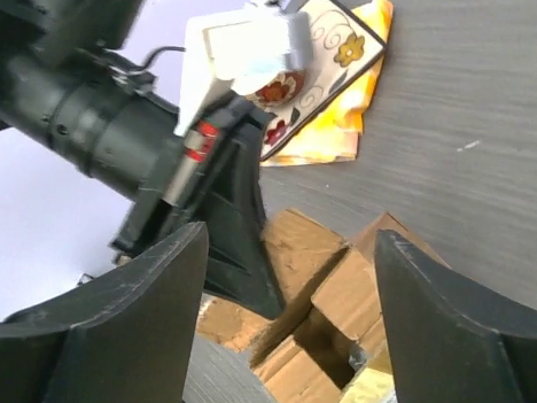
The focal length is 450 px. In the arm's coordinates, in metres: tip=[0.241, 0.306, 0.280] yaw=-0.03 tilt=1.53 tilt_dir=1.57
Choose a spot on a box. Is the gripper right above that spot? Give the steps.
Box: at (319, 358)
Spot straight below the gripper: (505, 390)
Gap right in the picture ≈ -0.081 m
Gap up in the picture ≈ 0.008 m
Picture right, in the arm's axes = (cos(yaw), sin(yaw)) = (cos(-0.03), sin(-0.03)) = (1.000, -0.030)
Picture up, in the arm's axes = (-sin(yaw), cos(yaw)) = (0.030, 1.000)
Move = gap right × picture right + gap up × picture up = -0.081 × (1.000, -0.030) + 0.008 × (0.030, 1.000) = (-0.081, 0.010) m
Target = tip + move = (0.241, 0.306) + (-0.081, 0.010) = (0.160, 0.316) m
Distance to move = √((-0.081)² + 0.010²) = 0.082 m
Lined up (within 0.02 m)? 0.082 ≥ 0.02, so no
